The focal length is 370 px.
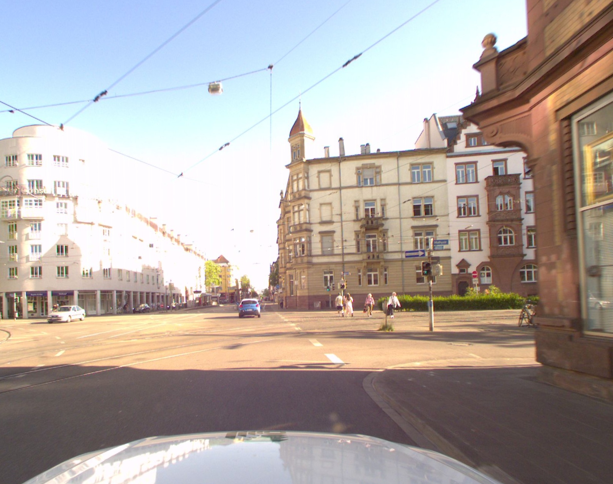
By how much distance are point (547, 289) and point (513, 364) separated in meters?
3.00

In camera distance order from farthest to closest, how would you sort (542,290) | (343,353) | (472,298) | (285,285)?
(285,285), (472,298), (343,353), (542,290)

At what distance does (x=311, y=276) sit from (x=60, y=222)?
107 feet

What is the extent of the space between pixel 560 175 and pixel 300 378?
203 inches

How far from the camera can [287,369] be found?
7688 millimetres

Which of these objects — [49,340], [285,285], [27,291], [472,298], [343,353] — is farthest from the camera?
[285,285]

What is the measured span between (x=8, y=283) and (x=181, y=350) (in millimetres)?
45820

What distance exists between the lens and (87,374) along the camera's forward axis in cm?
680

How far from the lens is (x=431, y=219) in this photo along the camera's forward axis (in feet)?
150

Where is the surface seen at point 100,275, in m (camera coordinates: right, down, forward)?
(-28.37, 4.44, 47.08)

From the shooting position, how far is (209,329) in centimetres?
1805

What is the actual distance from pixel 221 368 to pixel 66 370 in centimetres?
352

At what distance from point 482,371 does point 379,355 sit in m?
2.77

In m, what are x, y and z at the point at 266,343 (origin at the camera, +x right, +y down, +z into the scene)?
(-1.39, 3.33, 12.03)

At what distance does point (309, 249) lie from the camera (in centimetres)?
4526

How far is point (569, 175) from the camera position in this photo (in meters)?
6.24

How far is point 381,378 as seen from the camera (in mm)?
6743

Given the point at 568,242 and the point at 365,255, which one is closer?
the point at 568,242

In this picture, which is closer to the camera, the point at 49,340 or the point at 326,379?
the point at 326,379

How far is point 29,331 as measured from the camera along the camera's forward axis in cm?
2007

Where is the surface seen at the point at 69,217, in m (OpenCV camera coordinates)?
(-30.74, -3.33, 44.70)

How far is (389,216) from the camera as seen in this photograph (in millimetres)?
45583

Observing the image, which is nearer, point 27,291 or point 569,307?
point 569,307
